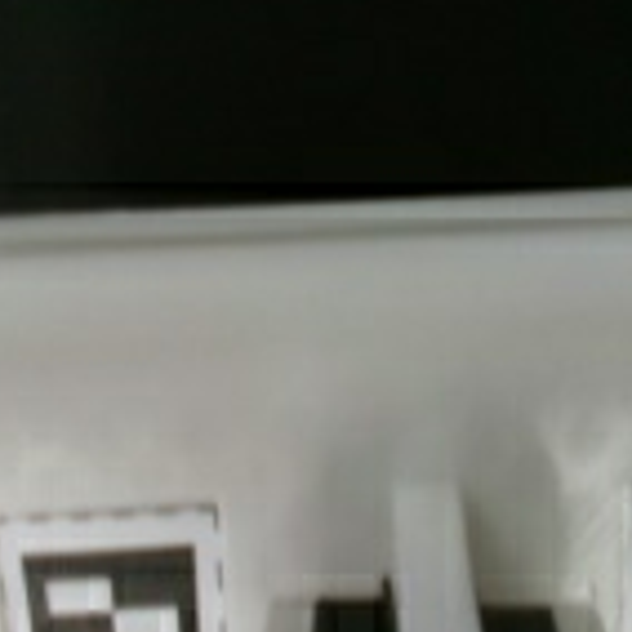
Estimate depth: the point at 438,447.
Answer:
About 10.5 cm
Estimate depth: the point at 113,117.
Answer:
About 10.9 cm
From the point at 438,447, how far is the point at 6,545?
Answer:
About 6.5 cm
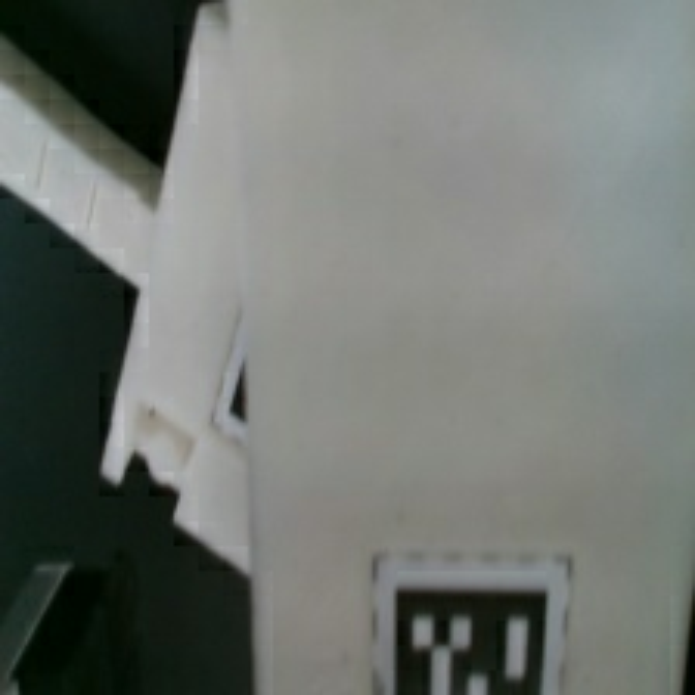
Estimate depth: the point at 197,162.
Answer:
About 9.1 cm
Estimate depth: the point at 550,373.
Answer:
About 6.5 cm
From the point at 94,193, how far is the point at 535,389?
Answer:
About 18.2 cm
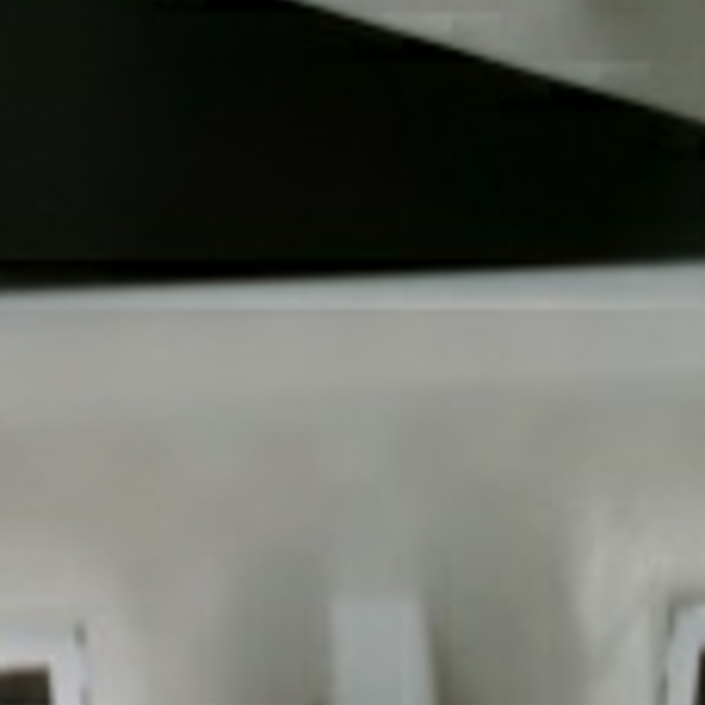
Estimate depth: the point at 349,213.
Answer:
About 13.9 cm
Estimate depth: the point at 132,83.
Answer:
About 13.3 cm
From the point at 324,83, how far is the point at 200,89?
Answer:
About 1.7 cm
